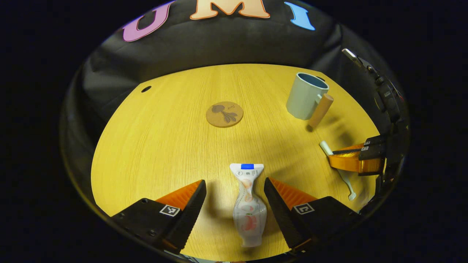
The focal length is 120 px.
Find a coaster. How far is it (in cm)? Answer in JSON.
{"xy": [225, 113], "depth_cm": 25.7}
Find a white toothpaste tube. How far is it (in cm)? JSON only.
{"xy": [249, 213], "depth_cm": 12.0}
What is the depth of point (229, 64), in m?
0.483
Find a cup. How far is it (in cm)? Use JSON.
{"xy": [309, 88], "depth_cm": 17.2}
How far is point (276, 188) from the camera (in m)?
0.116
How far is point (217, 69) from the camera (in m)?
0.441
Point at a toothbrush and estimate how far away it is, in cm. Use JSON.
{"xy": [327, 151], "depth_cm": 17.9}
